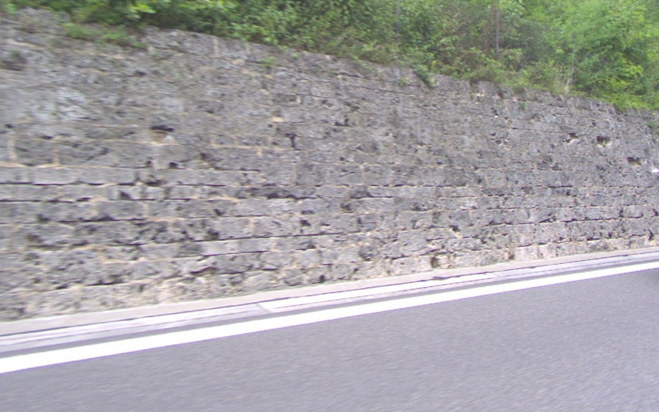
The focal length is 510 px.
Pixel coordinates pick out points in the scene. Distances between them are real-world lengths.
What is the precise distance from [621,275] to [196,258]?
5734 millimetres

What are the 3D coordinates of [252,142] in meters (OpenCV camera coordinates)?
(-0.99, -0.78, 6.41)

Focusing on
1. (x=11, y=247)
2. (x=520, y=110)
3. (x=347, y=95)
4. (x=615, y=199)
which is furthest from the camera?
(x=615, y=199)

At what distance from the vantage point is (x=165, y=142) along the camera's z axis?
5.83m

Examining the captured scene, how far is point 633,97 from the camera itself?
41.2 ft

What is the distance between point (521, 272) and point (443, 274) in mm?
1299

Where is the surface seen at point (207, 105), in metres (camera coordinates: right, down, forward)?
(-1.52, -1.20, 6.19)

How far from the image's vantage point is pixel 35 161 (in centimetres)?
498

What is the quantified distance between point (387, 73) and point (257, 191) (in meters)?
3.06

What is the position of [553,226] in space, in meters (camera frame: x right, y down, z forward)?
(4.14, 0.36, 9.76)

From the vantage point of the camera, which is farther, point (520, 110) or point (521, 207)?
point (520, 110)

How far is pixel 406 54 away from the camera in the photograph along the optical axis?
8.85 meters

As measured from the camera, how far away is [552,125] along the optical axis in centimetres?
1047

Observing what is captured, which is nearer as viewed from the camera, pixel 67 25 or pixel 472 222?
pixel 67 25

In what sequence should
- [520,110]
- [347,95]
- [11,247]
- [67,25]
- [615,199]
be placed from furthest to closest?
[615,199] → [520,110] → [347,95] → [67,25] → [11,247]

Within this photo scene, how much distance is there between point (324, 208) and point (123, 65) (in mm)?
3059

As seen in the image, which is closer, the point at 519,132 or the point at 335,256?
the point at 335,256

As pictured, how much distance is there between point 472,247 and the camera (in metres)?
8.37

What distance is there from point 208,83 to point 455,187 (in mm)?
4329

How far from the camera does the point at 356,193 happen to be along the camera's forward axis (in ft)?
23.9

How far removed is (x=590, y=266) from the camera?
8.45m

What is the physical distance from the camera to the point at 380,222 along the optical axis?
7386 mm

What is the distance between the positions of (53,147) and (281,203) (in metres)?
2.72
